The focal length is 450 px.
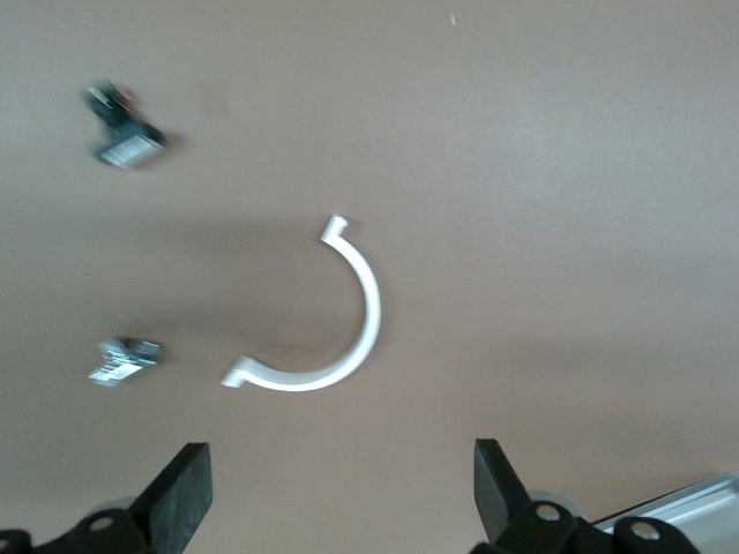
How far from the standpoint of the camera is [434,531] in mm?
489

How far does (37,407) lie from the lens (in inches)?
17.52

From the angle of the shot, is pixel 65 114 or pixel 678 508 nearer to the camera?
pixel 65 114

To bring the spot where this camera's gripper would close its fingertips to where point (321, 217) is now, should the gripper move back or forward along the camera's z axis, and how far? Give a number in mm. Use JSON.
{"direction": "forward", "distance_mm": 247}

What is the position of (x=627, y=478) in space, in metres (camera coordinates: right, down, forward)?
(0.276, 0.213, 0.480)

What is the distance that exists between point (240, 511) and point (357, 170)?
1.240 ft

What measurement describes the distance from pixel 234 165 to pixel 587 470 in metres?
0.474

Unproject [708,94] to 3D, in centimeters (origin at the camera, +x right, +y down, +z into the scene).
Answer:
(29.9, -16.8, 39.5)

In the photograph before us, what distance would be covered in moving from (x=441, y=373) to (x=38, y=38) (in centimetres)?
46.3

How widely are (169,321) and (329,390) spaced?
6.67 inches

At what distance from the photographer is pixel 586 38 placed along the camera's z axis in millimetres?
383

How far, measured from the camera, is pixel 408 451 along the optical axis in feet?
1.530

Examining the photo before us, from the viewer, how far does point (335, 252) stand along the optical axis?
0.418m

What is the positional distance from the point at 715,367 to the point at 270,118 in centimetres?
50.1

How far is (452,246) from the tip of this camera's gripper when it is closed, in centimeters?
28.6

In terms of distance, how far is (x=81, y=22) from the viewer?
0.370 metres

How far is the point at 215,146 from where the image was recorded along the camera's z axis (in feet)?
1.294

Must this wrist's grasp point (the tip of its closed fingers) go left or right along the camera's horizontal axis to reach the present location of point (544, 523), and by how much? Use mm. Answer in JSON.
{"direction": "right", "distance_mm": 49}

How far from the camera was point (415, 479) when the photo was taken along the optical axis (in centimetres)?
47.4

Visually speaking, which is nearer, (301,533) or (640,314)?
(640,314)

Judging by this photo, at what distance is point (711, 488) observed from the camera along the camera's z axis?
1.553 ft

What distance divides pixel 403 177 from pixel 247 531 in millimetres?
409

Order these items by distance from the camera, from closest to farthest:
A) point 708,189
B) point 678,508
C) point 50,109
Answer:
point 50,109
point 708,189
point 678,508

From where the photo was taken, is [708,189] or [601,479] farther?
[601,479]

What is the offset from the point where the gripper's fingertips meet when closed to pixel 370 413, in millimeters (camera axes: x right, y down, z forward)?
(7, 72, 291)

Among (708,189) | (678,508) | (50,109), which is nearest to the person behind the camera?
(50,109)

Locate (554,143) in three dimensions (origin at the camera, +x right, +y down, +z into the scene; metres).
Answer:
(0.164, -0.125, 0.402)
